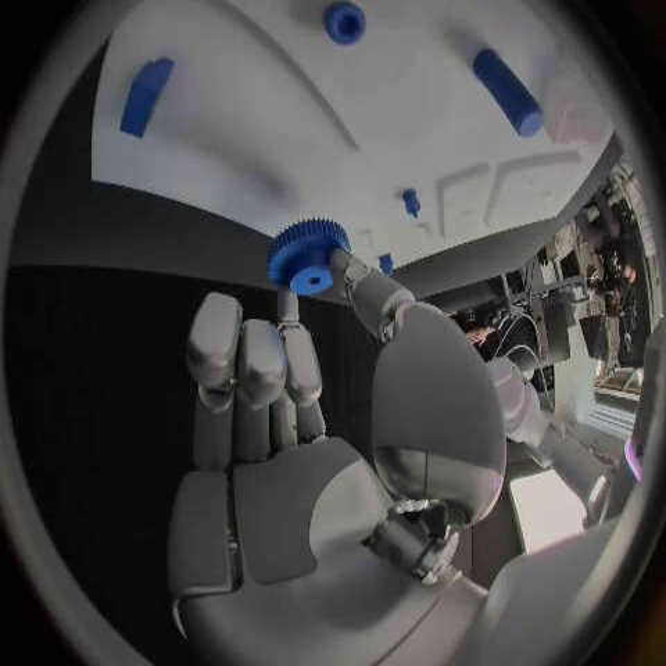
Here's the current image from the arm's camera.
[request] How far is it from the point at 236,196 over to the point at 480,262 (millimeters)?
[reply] Around 526 mm.
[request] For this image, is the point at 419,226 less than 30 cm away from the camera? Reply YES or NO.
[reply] YES.
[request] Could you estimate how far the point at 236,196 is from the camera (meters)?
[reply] Around 0.121 m.
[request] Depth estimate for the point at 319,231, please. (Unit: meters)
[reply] Around 0.110 m.
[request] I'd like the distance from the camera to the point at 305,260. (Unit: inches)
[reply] Around 4.7 in.
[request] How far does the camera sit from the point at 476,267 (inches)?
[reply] Around 15.7 in.
